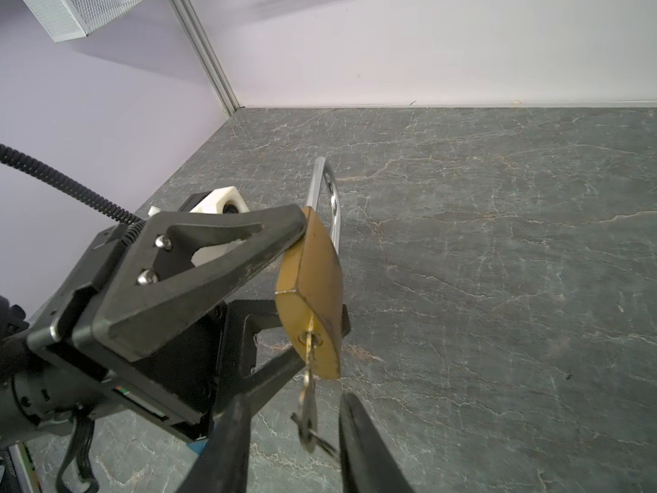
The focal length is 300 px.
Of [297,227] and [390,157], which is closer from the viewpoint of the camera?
[297,227]

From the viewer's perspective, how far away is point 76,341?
0.316 feet

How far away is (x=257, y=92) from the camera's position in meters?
0.751

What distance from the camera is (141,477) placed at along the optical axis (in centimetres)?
29.3

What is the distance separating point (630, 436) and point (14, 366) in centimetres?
37.6

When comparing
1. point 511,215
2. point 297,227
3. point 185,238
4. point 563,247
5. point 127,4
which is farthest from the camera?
point 127,4

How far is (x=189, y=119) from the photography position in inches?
28.73

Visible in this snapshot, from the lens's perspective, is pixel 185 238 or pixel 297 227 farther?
pixel 185 238

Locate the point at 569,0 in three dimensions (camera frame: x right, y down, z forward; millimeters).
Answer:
(288, -279, 394)

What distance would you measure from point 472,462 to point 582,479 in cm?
6.5

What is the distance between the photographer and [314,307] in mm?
107

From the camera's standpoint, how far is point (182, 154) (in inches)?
28.65

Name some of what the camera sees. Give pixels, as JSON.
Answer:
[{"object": "small key", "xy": [308, 390]}]

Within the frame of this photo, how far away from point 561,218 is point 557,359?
14.8cm

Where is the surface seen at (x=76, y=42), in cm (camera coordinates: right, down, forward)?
(-48.2, -36.5, 51.4)

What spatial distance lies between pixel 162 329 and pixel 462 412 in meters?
0.253

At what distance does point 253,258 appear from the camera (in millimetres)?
112

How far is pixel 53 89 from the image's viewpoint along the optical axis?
0.499 m
